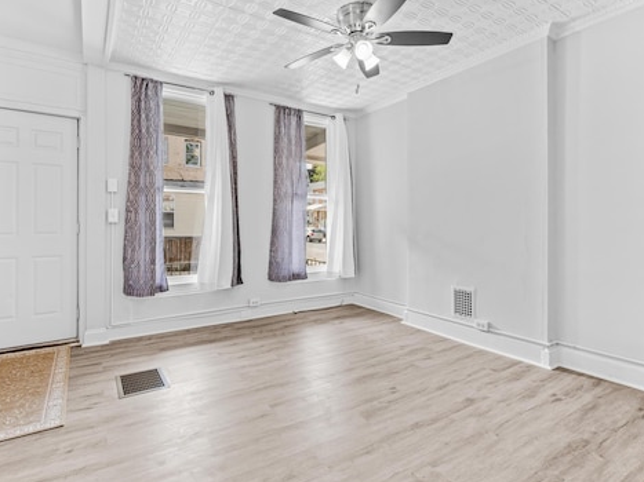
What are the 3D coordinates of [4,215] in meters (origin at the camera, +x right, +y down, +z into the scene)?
(-2.80, -0.23, 3.32)

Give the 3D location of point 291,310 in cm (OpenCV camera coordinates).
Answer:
(-39, 87, 489)

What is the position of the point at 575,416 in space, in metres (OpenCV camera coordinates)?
(1.53, 1.06, 2.38)

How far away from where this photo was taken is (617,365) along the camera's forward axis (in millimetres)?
2872

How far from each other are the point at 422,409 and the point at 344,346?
1278 millimetres

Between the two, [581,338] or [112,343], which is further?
[112,343]

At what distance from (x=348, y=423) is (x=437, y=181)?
2.66 meters

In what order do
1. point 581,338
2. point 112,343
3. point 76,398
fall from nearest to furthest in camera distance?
1. point 76,398
2. point 581,338
3. point 112,343

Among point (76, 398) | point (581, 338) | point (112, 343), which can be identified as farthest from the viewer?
point (112, 343)

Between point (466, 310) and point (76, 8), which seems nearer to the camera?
point (76, 8)

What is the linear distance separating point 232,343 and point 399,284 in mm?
2164

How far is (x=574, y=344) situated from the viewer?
3118 mm

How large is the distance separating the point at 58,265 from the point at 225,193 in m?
1.72

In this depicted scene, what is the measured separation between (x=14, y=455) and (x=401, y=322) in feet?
11.6

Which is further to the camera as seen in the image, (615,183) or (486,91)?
(486,91)

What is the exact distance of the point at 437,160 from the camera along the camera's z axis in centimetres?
399

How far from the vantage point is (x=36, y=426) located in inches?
86.7

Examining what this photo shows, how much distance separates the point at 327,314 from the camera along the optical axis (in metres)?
4.84

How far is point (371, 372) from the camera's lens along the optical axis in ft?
10.00

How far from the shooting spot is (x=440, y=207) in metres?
4.01

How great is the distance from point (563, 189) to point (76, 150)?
4.40m

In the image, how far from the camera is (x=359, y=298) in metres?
5.39

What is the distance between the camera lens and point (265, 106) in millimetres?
4542
